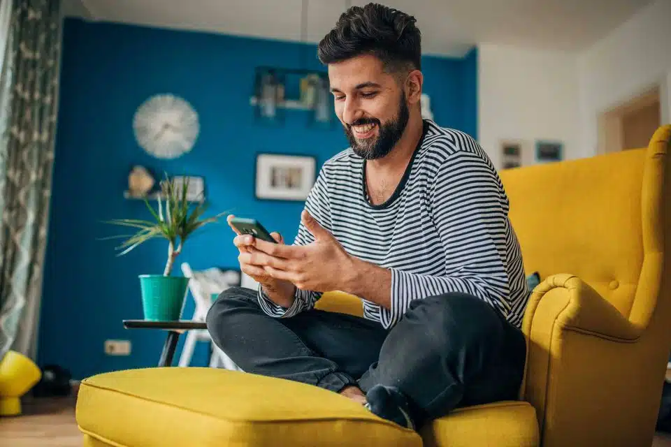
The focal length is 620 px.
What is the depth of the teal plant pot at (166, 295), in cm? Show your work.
Opposite edges: (140, 291), (187, 291)
Physical size ≈ 17.2 cm
Size in the image = 187 − 140 = 47 px
Depth = focal length × physical size / size in the image = 620 × 17.2 / 47 = 226.9 cm
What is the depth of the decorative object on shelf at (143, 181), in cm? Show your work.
Opposite edges: (140, 165), (140, 198)
Physical size ≈ 24.8 cm
Size in the image = 198 − 165 = 33 px
Depth = focal length × physical size / size in the image = 620 × 24.8 / 33 = 465.9 cm
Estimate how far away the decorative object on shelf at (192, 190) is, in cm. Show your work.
Opposite edges: (173, 183), (204, 183)
Physical size ≈ 24.1 cm
Size in the image = 204 − 173 = 31 px
Depth = focal length × physical size / size in the image = 620 × 24.1 / 31 = 482.0 cm
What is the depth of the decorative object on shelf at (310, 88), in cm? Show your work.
Opposite edges: (314, 73), (307, 108)
Physical size ≈ 28.4 cm
Size in the image = √((314 − 307)² + (108 − 73)²) = 36 px
Depth = focal length × physical size / size in the image = 620 × 28.4 / 36 = 489.1 cm
